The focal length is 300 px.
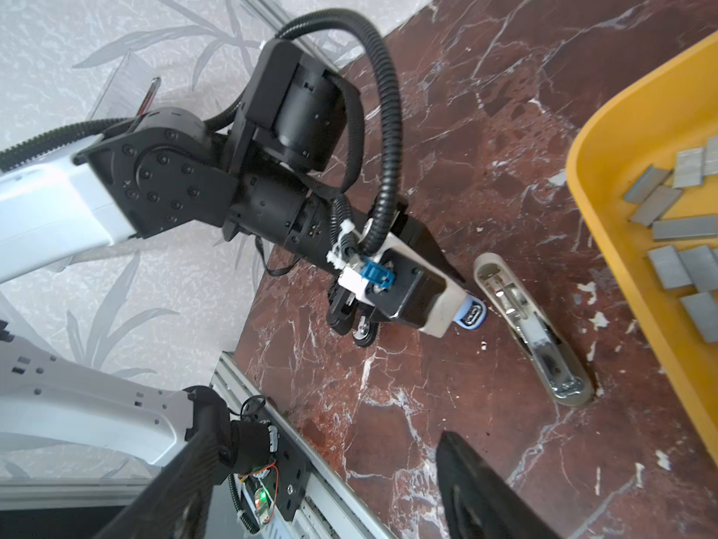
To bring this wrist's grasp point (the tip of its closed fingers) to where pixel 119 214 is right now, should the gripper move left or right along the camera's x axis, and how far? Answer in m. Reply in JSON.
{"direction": "left", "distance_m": 0.135}

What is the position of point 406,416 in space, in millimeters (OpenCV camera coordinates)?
(46, 141, 316)

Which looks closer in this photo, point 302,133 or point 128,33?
point 302,133

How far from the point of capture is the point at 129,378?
1.903 ft

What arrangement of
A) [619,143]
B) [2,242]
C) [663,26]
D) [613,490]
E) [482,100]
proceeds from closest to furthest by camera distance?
[2,242]
[613,490]
[619,143]
[663,26]
[482,100]

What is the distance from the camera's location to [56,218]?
16.0 cm

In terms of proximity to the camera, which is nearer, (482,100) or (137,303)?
(482,100)

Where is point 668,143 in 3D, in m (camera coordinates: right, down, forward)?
(0.216, -0.083, 0.244)

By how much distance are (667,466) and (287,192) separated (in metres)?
0.280

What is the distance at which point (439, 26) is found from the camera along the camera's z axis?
1.688ft

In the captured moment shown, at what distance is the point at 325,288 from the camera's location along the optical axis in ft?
1.608

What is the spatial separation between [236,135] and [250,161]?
20 mm

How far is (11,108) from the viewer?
440mm

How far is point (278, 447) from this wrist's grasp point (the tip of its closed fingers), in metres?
0.390

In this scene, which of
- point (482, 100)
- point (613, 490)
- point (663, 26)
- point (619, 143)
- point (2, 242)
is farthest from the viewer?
point (482, 100)

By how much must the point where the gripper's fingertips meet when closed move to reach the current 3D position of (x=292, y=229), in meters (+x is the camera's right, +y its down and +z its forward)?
(-0.039, -0.079, 0.134)

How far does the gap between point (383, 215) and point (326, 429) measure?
0.319 meters

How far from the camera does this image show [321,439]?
1.261 ft

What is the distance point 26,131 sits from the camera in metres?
0.454

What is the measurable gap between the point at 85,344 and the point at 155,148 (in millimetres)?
588

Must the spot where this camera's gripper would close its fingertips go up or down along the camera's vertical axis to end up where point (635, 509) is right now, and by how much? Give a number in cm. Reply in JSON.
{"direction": "down", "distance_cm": 8.1}

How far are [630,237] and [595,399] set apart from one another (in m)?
0.109

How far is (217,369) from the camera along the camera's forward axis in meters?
0.680

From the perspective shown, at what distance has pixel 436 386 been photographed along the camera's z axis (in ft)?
1.006

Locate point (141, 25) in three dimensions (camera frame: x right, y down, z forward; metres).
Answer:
(-0.426, -0.445, 0.547)

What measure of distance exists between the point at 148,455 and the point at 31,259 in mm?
235

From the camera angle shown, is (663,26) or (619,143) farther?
(663,26)
